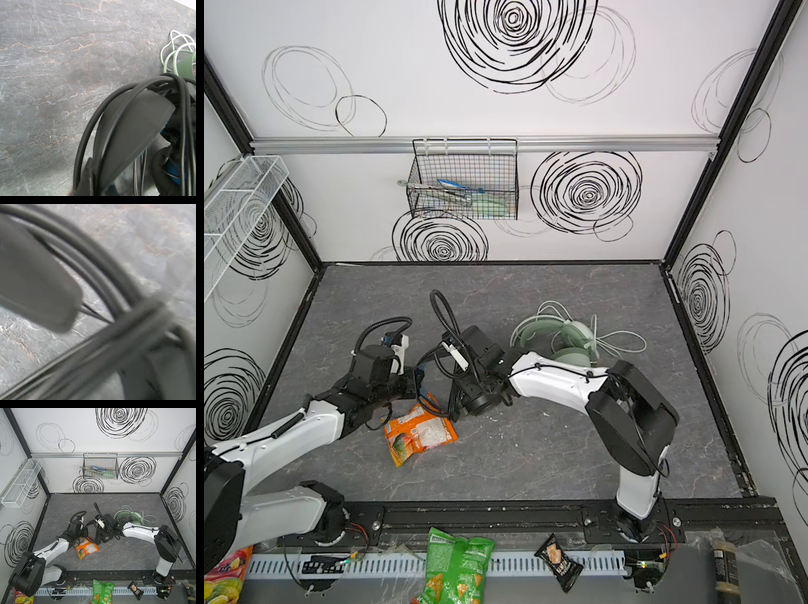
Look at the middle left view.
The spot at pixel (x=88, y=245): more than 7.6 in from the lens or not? No.
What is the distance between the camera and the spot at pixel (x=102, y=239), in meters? It's 0.210 m away.
